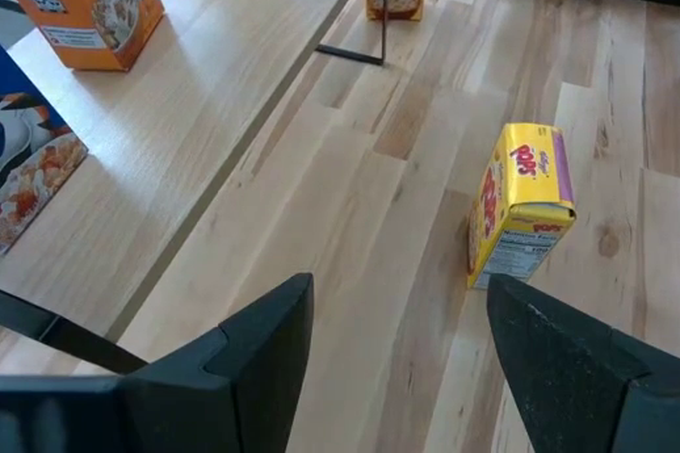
The gripper backs away from the orange cereal box @ x=95, y=17 by moving to the right.
best vertical move in the frame to get closer to the orange cereal box @ x=95, y=17: up
